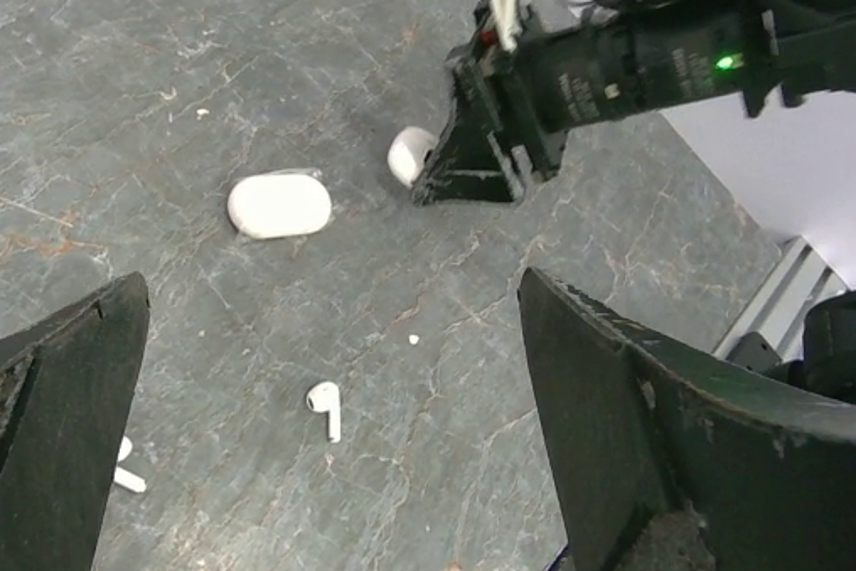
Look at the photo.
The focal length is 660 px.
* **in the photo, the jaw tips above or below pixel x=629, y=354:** above
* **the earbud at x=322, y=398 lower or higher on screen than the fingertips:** lower
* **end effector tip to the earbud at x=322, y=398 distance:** 23 cm
